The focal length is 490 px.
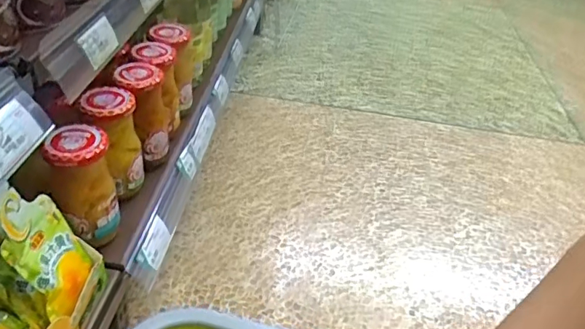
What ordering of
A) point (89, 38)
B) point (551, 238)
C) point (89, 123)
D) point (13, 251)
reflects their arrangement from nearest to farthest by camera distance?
point (13, 251) < point (89, 38) < point (89, 123) < point (551, 238)

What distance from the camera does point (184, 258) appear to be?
730mm

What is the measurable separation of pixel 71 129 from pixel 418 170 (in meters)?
0.673

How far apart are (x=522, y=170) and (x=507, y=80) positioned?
0.458 meters

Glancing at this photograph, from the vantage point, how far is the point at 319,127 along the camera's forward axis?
42.91 inches

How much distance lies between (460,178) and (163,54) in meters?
0.610

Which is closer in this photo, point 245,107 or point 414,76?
point 245,107

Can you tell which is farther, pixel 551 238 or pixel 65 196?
pixel 551 238

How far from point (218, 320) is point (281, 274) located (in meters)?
0.323

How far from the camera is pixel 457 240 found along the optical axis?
81.1 cm

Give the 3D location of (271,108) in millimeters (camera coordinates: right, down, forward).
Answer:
(-49, -133, 1156)

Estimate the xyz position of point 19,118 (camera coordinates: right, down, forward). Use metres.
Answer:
(-0.192, -0.032, 0.345)

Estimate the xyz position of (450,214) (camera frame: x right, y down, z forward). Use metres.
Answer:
(0.276, 0.087, 0.861)

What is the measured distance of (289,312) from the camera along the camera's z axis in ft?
2.196

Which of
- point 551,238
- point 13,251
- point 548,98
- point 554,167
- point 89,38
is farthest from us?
point 548,98

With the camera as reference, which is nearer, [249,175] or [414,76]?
[249,175]

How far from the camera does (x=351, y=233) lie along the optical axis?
2.641 feet

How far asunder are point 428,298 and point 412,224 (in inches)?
6.03

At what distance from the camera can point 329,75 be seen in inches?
53.28

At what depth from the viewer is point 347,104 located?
1.206m

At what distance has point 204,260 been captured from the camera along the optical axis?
28.71 inches

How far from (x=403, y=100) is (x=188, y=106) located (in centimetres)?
65.9

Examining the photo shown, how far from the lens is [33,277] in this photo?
390mm
